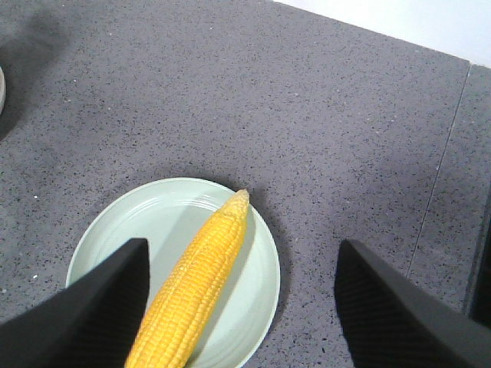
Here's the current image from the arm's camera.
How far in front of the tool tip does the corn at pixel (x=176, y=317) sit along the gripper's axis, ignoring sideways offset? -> 14.6 centimeters
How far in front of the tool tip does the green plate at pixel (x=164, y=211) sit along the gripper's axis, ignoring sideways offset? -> 25.5 centimeters
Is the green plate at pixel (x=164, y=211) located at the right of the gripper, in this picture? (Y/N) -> N
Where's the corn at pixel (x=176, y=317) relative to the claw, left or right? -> left
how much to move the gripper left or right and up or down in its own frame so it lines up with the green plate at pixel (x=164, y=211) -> 8.1 centimeters left, 10.9 centimeters down
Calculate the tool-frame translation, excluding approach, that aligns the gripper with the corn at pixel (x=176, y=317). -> 5.4 centimeters left, 15.0 centimeters down
